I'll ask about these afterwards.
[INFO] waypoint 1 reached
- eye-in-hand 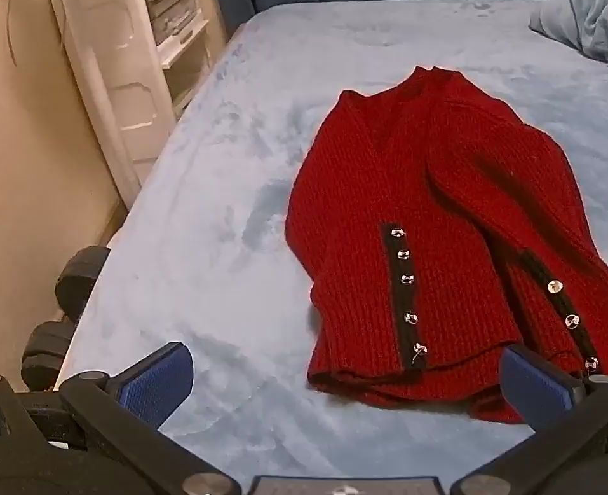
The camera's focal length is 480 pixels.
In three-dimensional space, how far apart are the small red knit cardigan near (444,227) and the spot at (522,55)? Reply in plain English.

It's about 27.2 inches.

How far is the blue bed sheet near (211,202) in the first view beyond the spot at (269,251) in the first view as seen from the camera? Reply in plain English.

Estimated 3.5 inches.

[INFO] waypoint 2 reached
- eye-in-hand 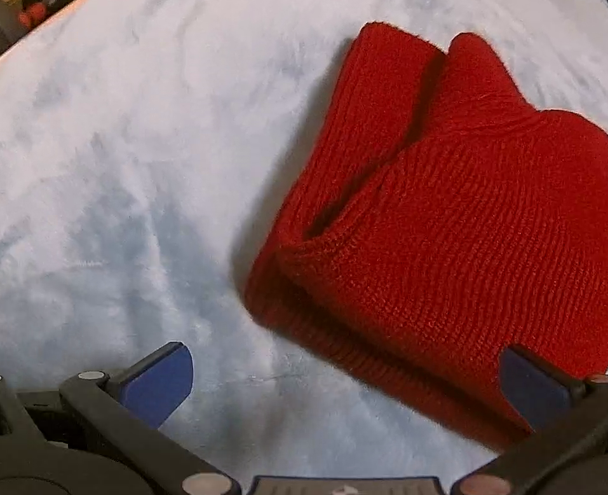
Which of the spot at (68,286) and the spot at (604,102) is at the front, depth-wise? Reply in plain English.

That would be the spot at (68,286).

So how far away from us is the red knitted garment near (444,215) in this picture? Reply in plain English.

Close to 9.2 inches.

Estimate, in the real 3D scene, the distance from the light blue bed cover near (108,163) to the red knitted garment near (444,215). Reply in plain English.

Somewhere around 7.1 inches.

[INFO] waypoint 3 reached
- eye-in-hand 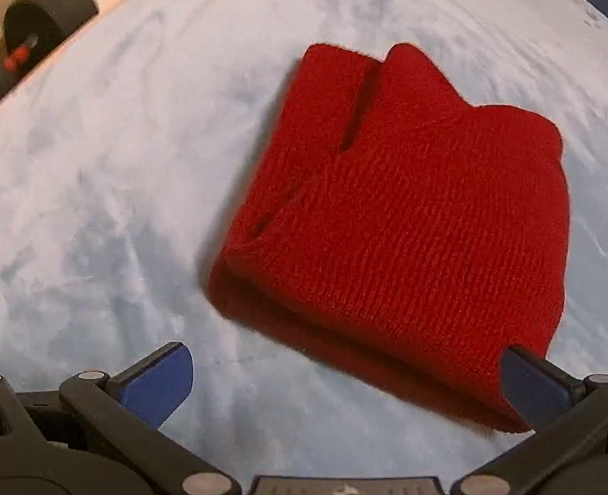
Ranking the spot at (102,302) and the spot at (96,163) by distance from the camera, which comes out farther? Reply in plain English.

The spot at (96,163) is the more distant one.

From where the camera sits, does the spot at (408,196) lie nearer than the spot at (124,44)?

Yes

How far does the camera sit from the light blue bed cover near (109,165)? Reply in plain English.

Depth: 12.1 inches.

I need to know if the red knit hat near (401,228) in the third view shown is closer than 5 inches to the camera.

No

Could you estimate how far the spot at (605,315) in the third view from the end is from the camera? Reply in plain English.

14.2 inches from the camera.

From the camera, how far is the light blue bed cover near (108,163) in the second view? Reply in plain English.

The light blue bed cover near (108,163) in the second view sits about 9.5 inches away.

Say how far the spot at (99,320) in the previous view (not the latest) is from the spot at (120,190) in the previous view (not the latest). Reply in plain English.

approx 2.8 inches

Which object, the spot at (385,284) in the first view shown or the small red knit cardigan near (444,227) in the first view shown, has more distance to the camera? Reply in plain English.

It's the small red knit cardigan near (444,227) in the first view shown.

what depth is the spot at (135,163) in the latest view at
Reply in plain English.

12.4 inches.

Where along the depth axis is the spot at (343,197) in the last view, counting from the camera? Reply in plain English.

Around 11.0 inches.

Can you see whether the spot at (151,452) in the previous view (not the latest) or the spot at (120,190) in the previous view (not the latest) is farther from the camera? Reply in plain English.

The spot at (120,190) in the previous view (not the latest) is the farther one.

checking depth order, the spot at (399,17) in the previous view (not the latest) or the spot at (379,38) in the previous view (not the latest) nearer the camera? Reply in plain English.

The spot at (379,38) in the previous view (not the latest) is closer.

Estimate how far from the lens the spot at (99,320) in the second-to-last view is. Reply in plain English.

8.1 inches.

